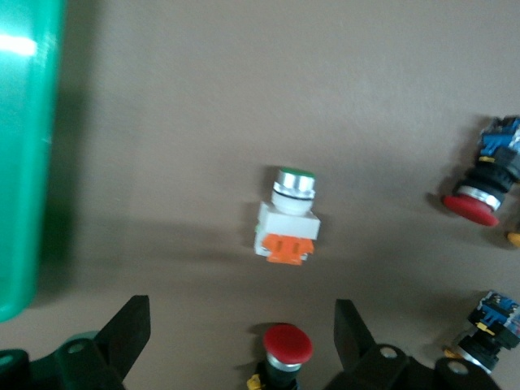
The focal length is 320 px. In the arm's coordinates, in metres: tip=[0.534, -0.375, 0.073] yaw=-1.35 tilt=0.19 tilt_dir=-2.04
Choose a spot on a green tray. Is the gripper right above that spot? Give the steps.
Green tray: pixel (31, 23)
Where the gripper would land: (233, 259)
Error right in the image ≈ -0.112 m
Error up in the image ≈ 0.157 m
Image right, in the arm's axes = (cos(yaw), sin(yaw)) = (cos(-1.35), sin(-1.35)) = (0.219, -0.976)
Image up, in the arm's axes = (-sin(yaw), cos(yaw)) = (0.976, 0.219)
Move = error right × image right + error up × image up = -0.112 × (0.219, -0.976) + 0.157 × (0.976, 0.219) = (0.129, 0.144) m
Goal = tip + move = (0.534, -0.375) + (0.129, 0.144) = (0.663, -0.231) m
Distance to move = √(0.129² + 0.144²) = 0.193 m
Lined up (within 0.02 m)? 0.193 ≥ 0.02, so no
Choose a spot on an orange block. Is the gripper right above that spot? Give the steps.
Orange block: pixel (286, 248)
Where the gripper would land: (233, 259)
Error right in the image ≈ 0.033 m
Error up in the image ≈ 0.018 m
Image right, in the arm's axes = (cos(yaw), sin(yaw)) = (cos(-1.35), sin(-1.35)) = (0.219, -0.976)
Image up, in the arm's axes = (-sin(yaw), cos(yaw)) = (0.976, 0.219)
Move = error right × image right + error up × image up = 0.033 × (0.219, -0.976) + 0.018 × (0.976, 0.219) = (0.025, -0.028) m
Goal = tip + move = (0.534, -0.375) + (0.025, -0.028) = (0.559, -0.403) m
Distance to move = √(0.025² + (-0.028)²) = 0.038 m
Lined up (within 0.02 m)? 0.038 ≥ 0.02, so no
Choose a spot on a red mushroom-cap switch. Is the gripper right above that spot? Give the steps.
Red mushroom-cap switch: pixel (286, 341)
Where the gripper would land: (233, 259)
Error right in the image ≈ 0.037 m
Error up in the image ≈ -0.065 m
Image right, in the arm's axes = (cos(yaw), sin(yaw)) = (cos(-1.35), sin(-1.35)) = (0.219, -0.976)
Image up, in the arm's axes = (-sin(yaw), cos(yaw)) = (0.976, 0.219)
Move = error right × image right + error up × image up = 0.037 × (0.219, -0.976) + (-0.065) × (0.976, 0.219) = (-0.055, -0.050) m
Goal = tip + move = (0.534, -0.375) + (-0.055, -0.050) = (0.479, -0.425) m
Distance to move = √((-0.055)² + (-0.050)²) = 0.074 m
Lined up (within 0.02 m)? 0.074 ≥ 0.02, so no
